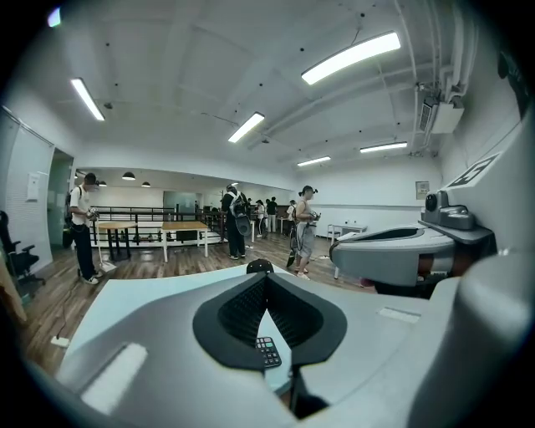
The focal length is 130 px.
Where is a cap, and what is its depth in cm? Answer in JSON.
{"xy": [261, 266], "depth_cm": 74.8}
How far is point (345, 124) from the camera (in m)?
2.566
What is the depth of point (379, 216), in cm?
358.2
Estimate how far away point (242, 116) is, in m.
2.820
